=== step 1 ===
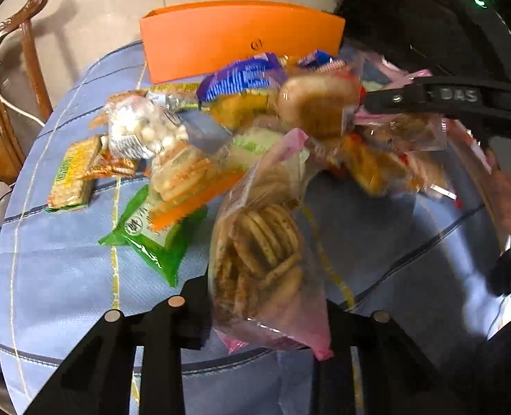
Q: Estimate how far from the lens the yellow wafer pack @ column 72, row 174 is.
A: roughly 5.9 inches
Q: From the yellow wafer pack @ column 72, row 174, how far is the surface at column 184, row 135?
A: roughly 4.8 inches
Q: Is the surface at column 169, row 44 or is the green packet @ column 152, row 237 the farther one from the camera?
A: the surface at column 169, row 44
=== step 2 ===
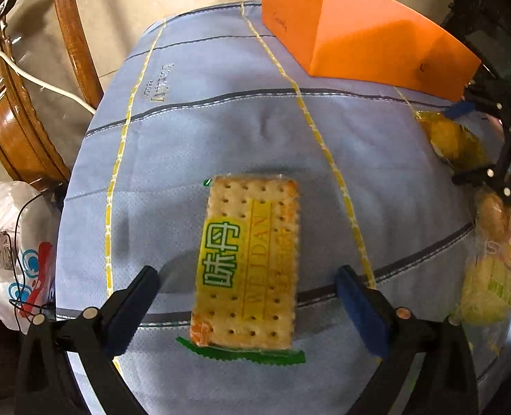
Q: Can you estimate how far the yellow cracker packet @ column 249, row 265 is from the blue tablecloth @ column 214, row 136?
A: roughly 4.1 inches
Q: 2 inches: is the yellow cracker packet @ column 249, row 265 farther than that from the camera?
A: yes
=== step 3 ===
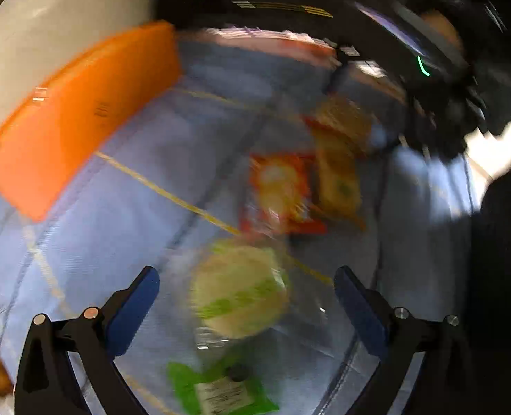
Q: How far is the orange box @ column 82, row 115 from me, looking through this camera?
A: roughly 6.8 inches
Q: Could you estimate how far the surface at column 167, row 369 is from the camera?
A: roughly 3.8 inches
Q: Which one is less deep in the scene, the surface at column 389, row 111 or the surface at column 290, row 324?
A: the surface at column 290, row 324
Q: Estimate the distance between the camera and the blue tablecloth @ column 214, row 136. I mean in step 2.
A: roughly 6.3 inches
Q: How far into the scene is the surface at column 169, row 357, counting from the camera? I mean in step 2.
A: roughly 3.6 inches
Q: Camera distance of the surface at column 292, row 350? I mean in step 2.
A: roughly 3.9 inches
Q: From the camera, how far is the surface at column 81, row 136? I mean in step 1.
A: roughly 7.9 inches
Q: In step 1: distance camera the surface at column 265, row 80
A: roughly 8.5 inches
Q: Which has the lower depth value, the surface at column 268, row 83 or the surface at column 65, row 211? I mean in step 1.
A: the surface at column 65, row 211
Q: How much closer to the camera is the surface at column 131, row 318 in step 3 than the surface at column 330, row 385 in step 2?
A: 0.8 inches
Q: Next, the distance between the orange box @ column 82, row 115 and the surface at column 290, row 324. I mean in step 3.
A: roughly 11.6 inches
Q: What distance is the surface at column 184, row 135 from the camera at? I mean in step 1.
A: roughly 7.2 inches
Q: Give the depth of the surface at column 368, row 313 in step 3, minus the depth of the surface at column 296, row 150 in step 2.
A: -3.5 inches
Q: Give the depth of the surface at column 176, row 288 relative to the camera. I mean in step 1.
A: roughly 5.0 inches
